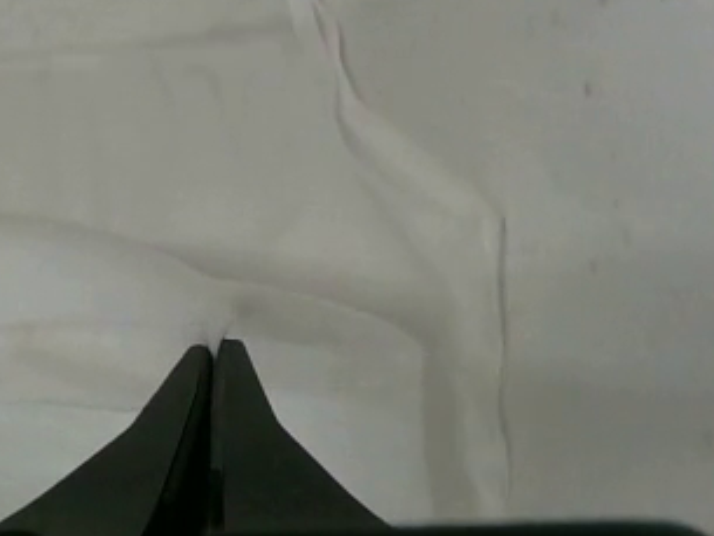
Is pixel <113, 450> further back in the scene than the clothes near <127, 132>? Yes or no?
no
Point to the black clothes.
no black clothes in view
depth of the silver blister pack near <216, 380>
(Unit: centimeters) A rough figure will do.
no silver blister pack in this image
